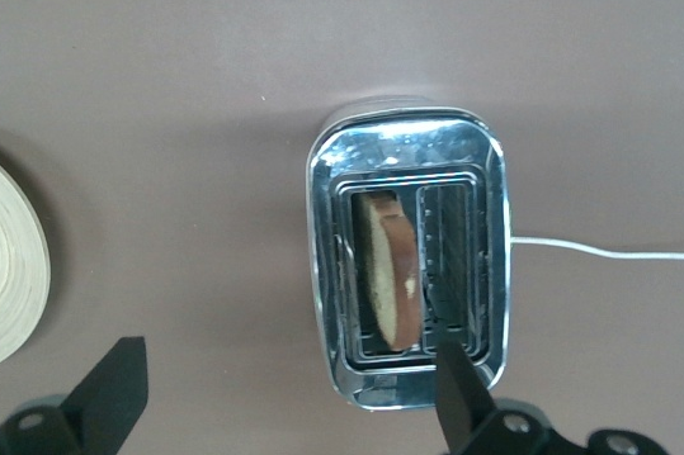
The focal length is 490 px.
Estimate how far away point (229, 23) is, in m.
0.533
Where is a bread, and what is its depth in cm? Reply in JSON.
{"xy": [386, 231], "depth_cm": 33.8}
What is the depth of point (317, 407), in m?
0.616
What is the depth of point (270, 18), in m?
0.531
